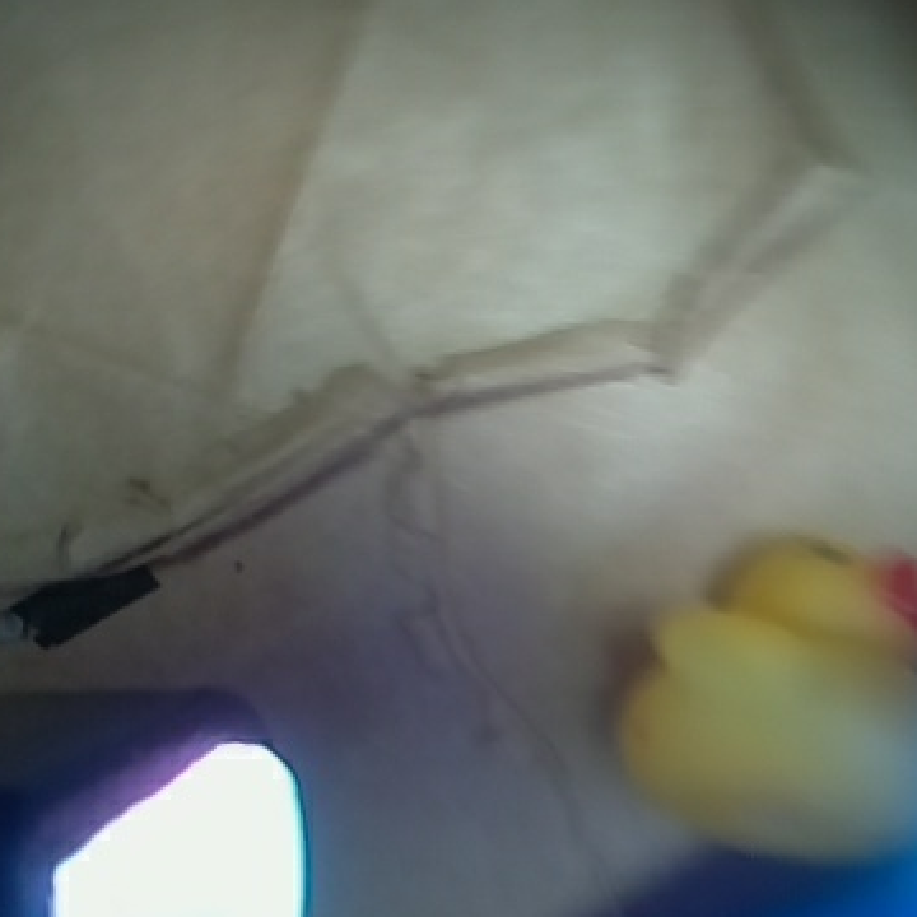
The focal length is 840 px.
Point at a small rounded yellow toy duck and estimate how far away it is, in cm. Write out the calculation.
Location: (785, 727)
Edge pixels: (760, 851), (822, 541)
Size in the image = √((822 − 760)² + (851 − 541)²) = 316 px
True size ≈ 3.1 cm
Distance from the camera = focal length × true size ÷ size in the image = 840 × 3.1 ÷ 316 = 8.2 cm
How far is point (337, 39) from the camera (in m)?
0.09
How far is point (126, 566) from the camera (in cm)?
8.4
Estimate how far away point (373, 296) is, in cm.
8.8
